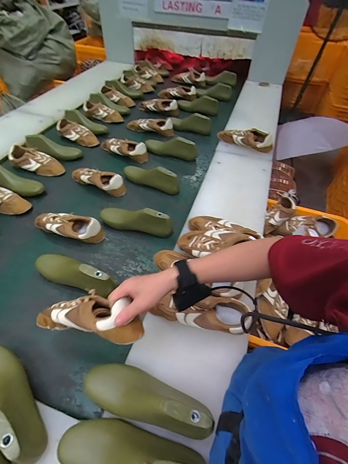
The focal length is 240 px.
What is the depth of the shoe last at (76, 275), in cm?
64.6
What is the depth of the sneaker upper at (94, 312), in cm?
45.1
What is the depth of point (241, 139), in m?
1.048
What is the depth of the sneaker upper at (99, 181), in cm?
94.1
